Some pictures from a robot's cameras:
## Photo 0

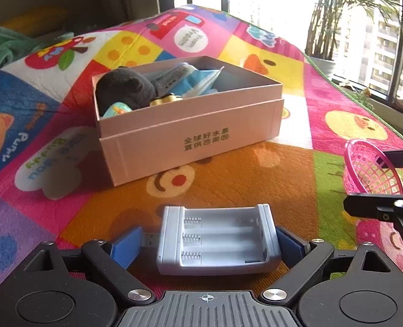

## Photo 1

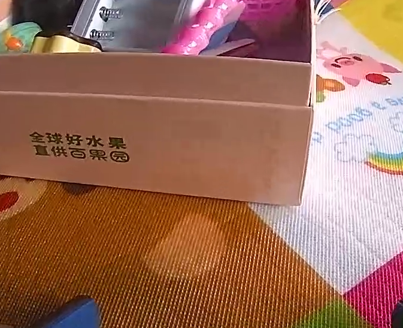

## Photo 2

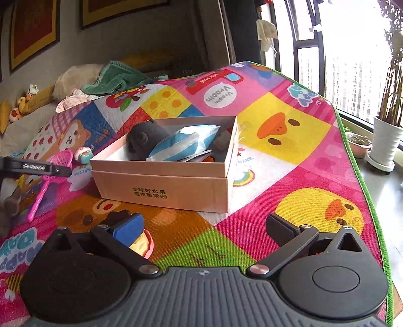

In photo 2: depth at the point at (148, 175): 8.9 in
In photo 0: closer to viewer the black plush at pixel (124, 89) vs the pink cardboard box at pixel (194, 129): the pink cardboard box
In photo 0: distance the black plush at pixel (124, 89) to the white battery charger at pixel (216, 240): 8.0 in
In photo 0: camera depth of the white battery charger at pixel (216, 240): 5.3 in
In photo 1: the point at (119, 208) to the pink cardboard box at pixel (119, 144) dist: 1.2 in
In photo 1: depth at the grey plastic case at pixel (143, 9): 9.2 in
